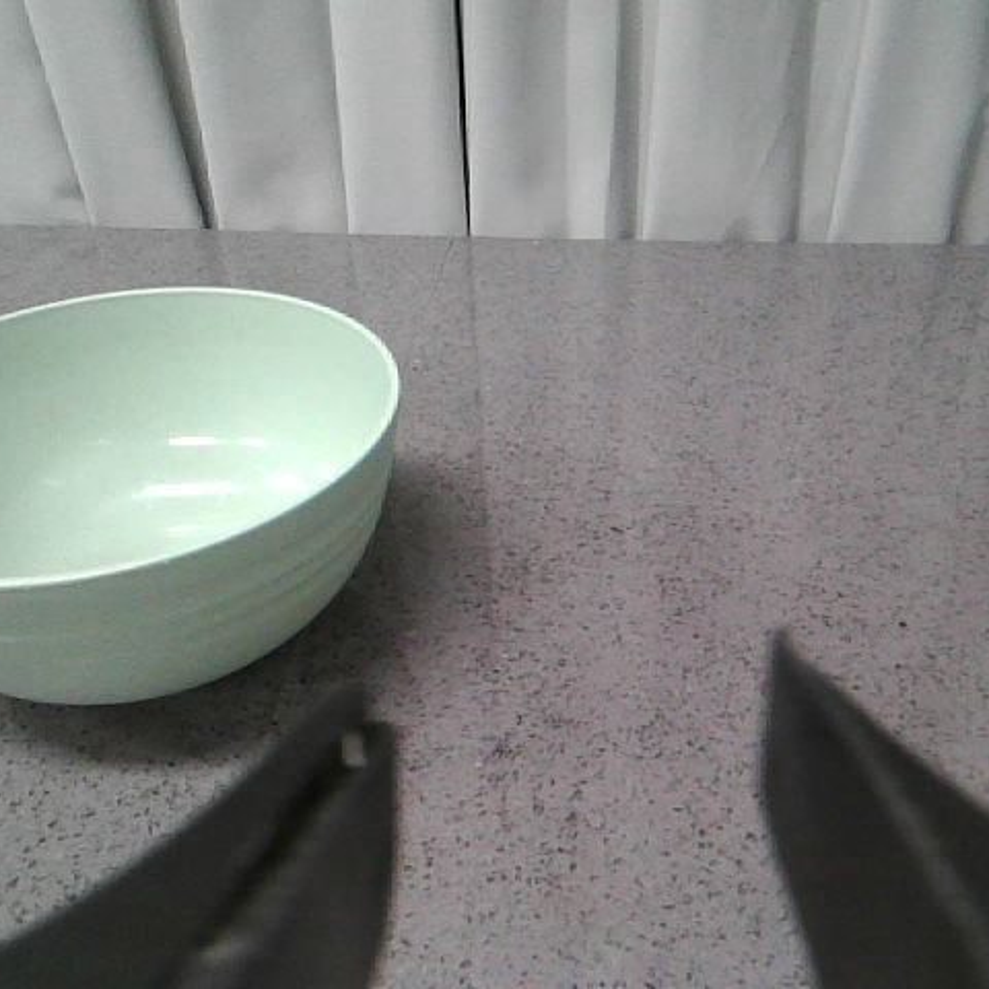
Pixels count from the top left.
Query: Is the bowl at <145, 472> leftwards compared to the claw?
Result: yes
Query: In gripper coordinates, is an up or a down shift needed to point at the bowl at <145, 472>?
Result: Go down.
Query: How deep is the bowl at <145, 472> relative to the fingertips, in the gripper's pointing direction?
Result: Something like 31.9 centimeters.
